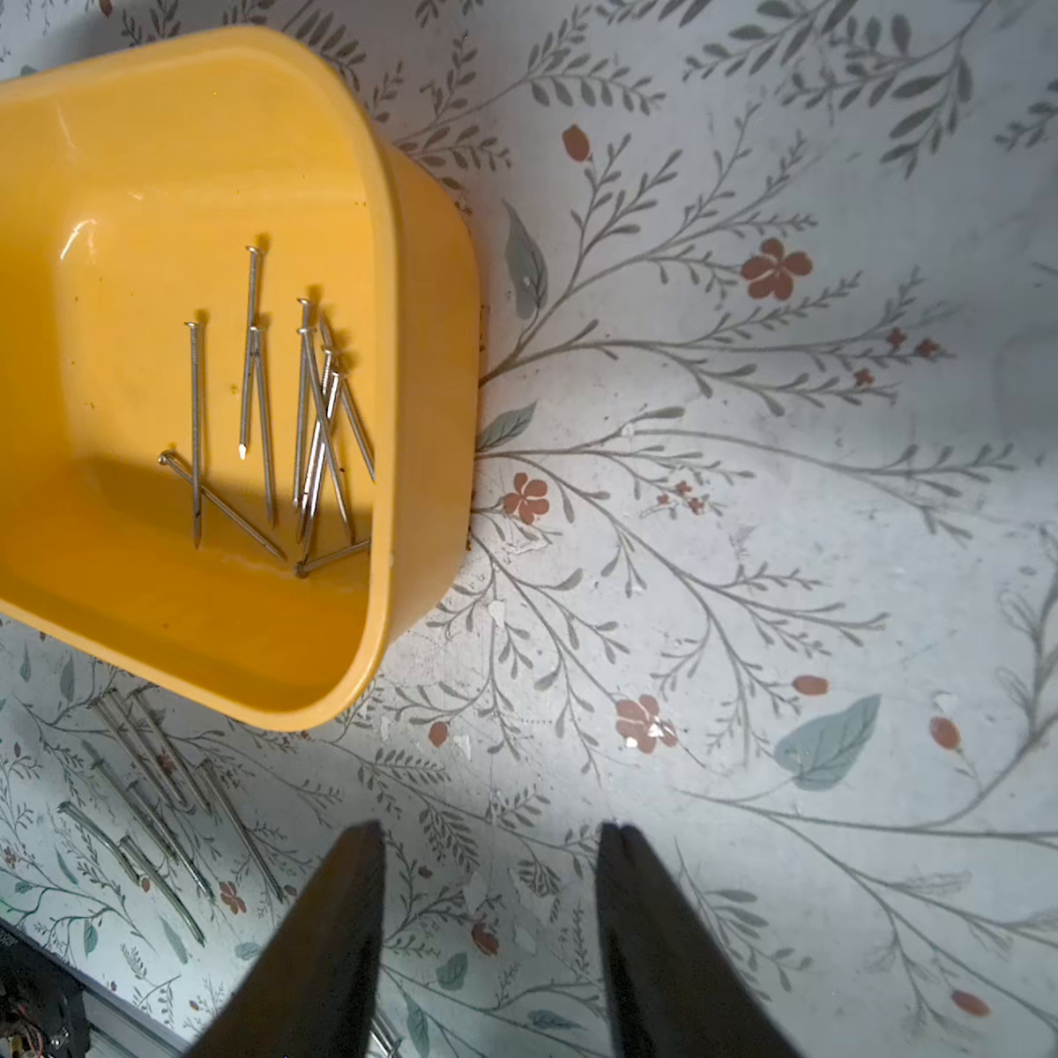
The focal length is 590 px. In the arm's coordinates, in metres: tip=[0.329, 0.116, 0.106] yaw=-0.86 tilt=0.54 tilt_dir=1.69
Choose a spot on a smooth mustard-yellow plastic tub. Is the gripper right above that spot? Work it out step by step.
Smooth mustard-yellow plastic tub: pixel (78, 192)
Going straight down, the gripper lands at: (649, 639)
Gap right in the picture ≈ -0.238 m
Gap up in the picture ≈ 0.148 m
Picture right, in the arm's axes = (cos(yaw), sin(yaw)) = (cos(-0.86), sin(-0.86)) = (0.652, -0.758)
Picture up, in the arm's axes = (-sin(yaw), cos(yaw)) = (0.758, 0.652)
Move = gap right · picture right + gap up · picture up = -0.238 · (0.652, -0.758) + 0.148 · (0.758, 0.652) = (-0.043, 0.277) m
Goal = tip + move = (0.329, 0.116) + (-0.043, 0.277) = (0.286, 0.393) m
Length of the move = √((-0.043)² + 0.277²) = 0.280 m
Lined up (within 0.02 m)? 0.280 ≥ 0.02, so no
